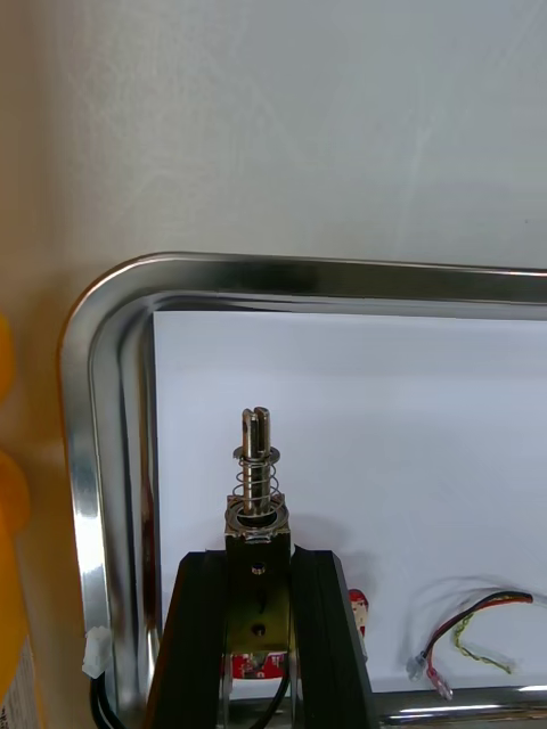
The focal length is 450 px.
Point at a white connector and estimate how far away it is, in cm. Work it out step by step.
Pixel: (97, 644)
Opposite edges: (94, 678), (101, 626)
Span in pixels = sqrt((101 - 94)^2 + (678 - 626)^2) = 52 px
Physical span ≈ 2.1 cm
Depth = focal length * physical span / span in pixels = 450 * 2.1 / 52 = 18.2 cm
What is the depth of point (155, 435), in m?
0.180
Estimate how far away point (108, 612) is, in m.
0.175
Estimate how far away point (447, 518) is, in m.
0.208
